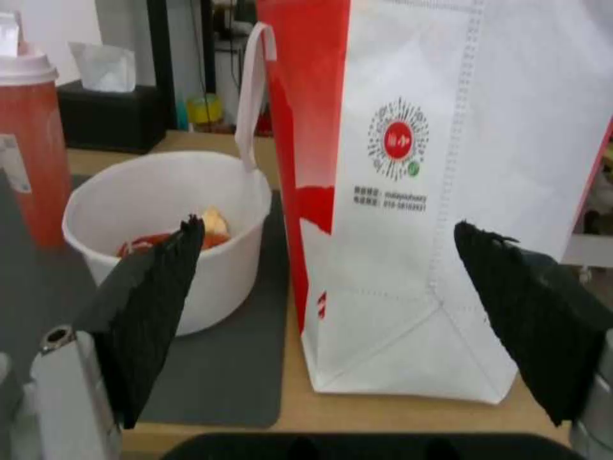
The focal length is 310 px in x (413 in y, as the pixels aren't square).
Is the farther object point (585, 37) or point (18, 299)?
point (18, 299)

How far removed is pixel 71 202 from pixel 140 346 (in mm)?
355

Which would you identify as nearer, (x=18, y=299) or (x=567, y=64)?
(x=567, y=64)

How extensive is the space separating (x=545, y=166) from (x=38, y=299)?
528mm

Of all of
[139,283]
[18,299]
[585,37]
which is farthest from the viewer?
[18,299]

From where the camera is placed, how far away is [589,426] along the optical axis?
0.244 feet

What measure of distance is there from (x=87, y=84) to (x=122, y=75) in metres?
0.081

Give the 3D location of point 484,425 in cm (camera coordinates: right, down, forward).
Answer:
(17.2, 14.3, 29.7)

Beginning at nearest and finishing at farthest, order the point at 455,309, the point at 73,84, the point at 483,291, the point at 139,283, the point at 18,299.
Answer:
the point at 139,283, the point at 483,291, the point at 455,309, the point at 18,299, the point at 73,84

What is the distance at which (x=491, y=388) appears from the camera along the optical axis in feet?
0.965

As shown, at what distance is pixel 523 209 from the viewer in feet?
0.742

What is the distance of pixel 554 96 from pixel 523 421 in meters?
0.236

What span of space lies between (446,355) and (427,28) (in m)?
0.206

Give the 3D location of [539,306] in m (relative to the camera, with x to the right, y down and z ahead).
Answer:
(0.064, 0.016, 0.085)

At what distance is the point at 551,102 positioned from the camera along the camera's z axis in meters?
0.197

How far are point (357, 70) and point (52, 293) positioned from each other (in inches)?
16.43

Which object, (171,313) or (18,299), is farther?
(18,299)

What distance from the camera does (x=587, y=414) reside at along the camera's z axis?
0.075 m

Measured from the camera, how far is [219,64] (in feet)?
5.485

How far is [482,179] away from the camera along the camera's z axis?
0.728ft

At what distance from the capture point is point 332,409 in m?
0.302

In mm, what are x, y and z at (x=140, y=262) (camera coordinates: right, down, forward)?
(-50, 8, 92)

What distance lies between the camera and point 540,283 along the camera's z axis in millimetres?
84
